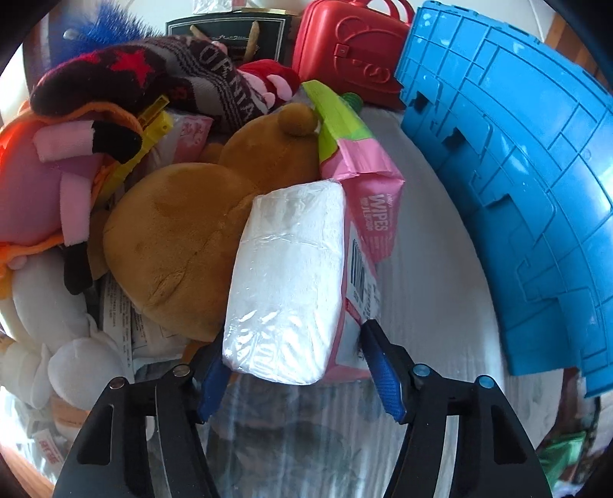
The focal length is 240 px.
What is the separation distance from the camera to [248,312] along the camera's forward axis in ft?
0.30

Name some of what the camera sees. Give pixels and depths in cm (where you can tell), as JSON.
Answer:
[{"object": "brown bear", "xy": [184, 238], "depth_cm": 10.1}, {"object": "red case", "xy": [345, 50]}, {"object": "blue container", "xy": [517, 184]}, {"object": "pink wipes pack", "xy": [373, 215], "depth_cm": 12.7}, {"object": "white tissue pack", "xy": [287, 276], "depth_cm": 9.2}]

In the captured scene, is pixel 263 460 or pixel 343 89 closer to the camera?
pixel 263 460

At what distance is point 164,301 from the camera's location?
0.332ft

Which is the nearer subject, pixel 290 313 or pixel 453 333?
pixel 290 313

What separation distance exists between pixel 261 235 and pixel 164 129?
82 mm

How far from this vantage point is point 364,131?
0.11m

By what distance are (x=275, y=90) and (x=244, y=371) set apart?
34.2cm

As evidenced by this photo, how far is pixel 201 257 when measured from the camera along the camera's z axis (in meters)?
0.10

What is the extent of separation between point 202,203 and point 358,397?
0.18 metres

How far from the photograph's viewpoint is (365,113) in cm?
39.6

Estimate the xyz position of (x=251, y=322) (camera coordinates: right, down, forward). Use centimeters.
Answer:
(-2.0, 2.4, 8.9)

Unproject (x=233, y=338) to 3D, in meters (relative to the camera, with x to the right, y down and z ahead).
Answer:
(-0.028, 0.031, 0.089)

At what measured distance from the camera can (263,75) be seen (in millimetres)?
263

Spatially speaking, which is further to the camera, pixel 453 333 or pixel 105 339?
pixel 453 333

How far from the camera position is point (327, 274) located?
0.287ft

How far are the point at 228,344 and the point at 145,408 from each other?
4.4cm

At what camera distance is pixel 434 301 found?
22.2cm
